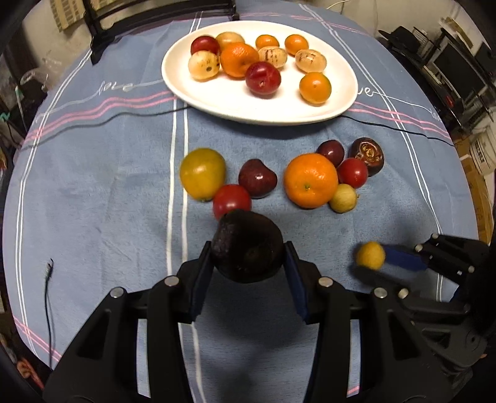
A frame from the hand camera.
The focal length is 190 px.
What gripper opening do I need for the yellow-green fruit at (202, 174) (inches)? 1.5 inches.
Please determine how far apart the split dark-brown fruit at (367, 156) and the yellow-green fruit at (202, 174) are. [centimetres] 16.1 centimetres.
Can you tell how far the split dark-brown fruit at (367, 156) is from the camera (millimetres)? 165 millimetres.
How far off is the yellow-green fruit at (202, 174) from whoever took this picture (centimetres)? 13.6 centimetres.
